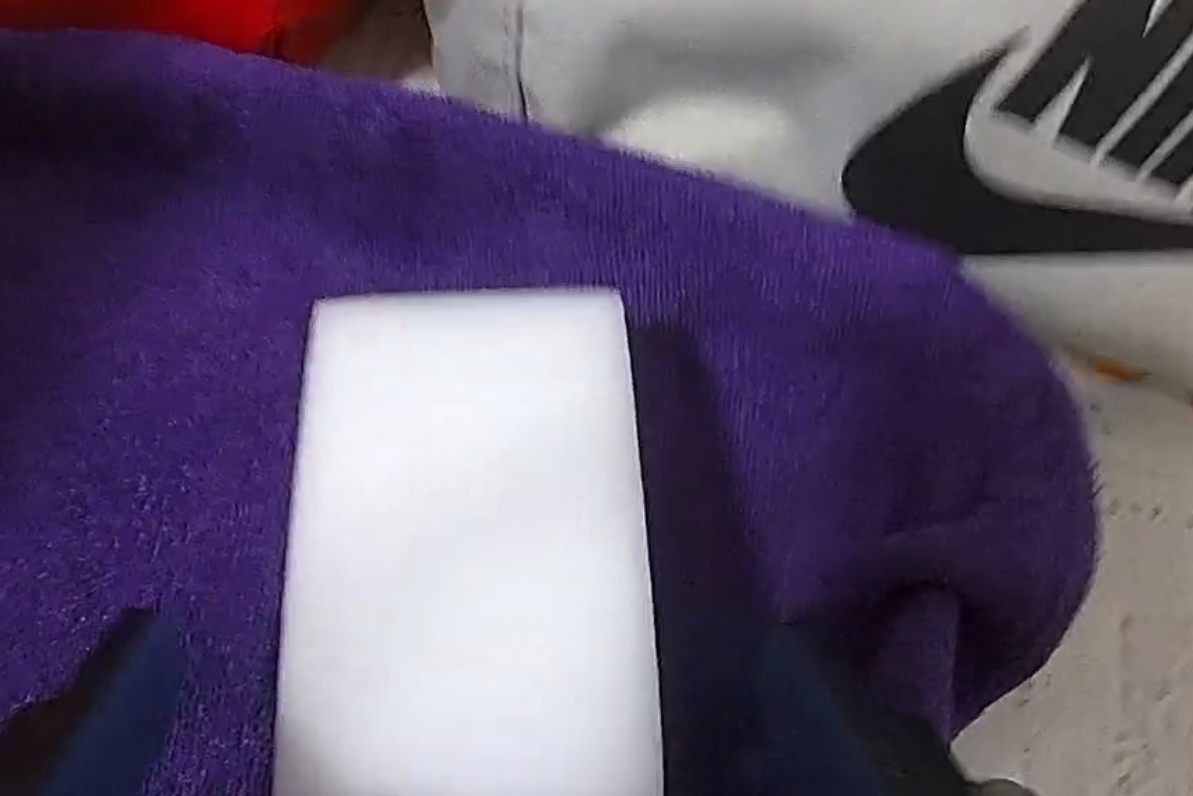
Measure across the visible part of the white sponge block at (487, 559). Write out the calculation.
Actual size ≈ 5.0 cm
Edge pixels: (287, 559), (647, 559)
Apparent size = 647 − 287 = 360 px
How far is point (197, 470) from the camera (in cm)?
15.2
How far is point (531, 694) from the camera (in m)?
0.104
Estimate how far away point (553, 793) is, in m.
0.098
